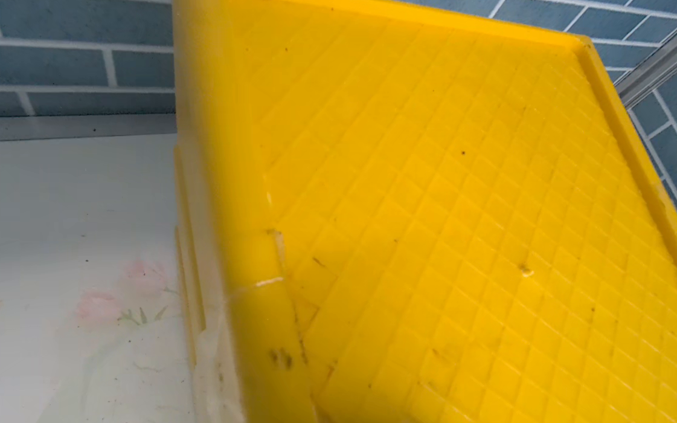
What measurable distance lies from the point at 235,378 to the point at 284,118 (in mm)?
70

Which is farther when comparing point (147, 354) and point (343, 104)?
point (147, 354)

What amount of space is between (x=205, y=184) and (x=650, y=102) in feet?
2.514

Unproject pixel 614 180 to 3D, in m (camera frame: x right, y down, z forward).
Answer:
(0.114, -0.011, 0.166)

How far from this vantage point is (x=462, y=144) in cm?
14.4

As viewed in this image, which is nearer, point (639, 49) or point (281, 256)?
point (281, 256)

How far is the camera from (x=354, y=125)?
0.131 m

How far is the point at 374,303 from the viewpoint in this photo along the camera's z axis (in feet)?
0.341

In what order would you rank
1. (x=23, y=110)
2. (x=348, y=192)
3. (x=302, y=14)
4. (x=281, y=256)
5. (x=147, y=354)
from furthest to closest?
(x=23, y=110)
(x=147, y=354)
(x=302, y=14)
(x=348, y=192)
(x=281, y=256)

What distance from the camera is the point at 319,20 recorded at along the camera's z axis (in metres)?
0.149

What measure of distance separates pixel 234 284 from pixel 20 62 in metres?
0.317

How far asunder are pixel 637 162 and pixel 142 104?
1.207ft

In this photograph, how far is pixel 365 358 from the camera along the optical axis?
0.096 metres

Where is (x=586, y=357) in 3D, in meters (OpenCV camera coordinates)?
(0.078, 0.043, 0.120)

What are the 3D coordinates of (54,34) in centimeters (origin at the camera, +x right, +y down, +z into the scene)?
(-19.3, -11.1, 30.2)

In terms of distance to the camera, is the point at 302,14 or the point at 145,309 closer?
the point at 302,14

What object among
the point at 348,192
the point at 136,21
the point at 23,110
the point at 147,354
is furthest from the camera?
the point at 23,110

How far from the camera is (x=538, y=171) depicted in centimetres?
15.1

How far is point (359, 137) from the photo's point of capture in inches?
5.10

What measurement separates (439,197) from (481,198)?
0.055 feet

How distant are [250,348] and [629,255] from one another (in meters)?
0.144

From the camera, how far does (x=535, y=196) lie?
14.5cm

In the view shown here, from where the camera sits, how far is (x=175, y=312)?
29.6cm
